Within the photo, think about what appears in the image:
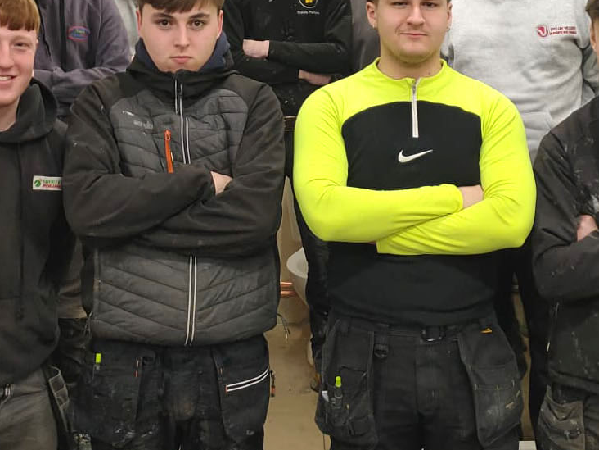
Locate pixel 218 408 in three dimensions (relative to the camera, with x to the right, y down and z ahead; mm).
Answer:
(-148, 341, 2091)

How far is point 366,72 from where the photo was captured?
2.11 m

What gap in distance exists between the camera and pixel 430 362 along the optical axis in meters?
2.01

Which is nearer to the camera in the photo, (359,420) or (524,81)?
(359,420)

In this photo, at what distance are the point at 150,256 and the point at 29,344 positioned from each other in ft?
0.92

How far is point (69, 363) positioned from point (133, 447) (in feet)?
1.62

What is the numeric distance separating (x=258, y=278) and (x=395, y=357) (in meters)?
0.30

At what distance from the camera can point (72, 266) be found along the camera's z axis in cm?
303

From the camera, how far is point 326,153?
204 centimetres

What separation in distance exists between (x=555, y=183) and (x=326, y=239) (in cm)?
44

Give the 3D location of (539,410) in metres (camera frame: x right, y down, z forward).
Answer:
(0.51, 0.39, 2.32)

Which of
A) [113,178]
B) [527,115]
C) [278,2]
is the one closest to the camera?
[113,178]

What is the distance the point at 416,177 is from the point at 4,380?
2.77ft

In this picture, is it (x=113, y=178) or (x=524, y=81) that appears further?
(x=524, y=81)

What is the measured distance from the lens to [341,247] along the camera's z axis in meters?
2.09

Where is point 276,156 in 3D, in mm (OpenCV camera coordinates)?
(-43, -132, 2101)

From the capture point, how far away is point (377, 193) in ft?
6.41

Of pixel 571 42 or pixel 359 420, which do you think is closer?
pixel 359 420

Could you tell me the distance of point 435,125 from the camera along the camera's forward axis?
2.04 meters

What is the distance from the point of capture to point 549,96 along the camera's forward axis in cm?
237

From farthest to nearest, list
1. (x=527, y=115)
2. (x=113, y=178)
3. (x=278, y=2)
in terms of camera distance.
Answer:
(x=278, y=2) > (x=527, y=115) > (x=113, y=178)

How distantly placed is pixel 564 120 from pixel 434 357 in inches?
21.3

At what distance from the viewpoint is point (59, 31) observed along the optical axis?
2.88m
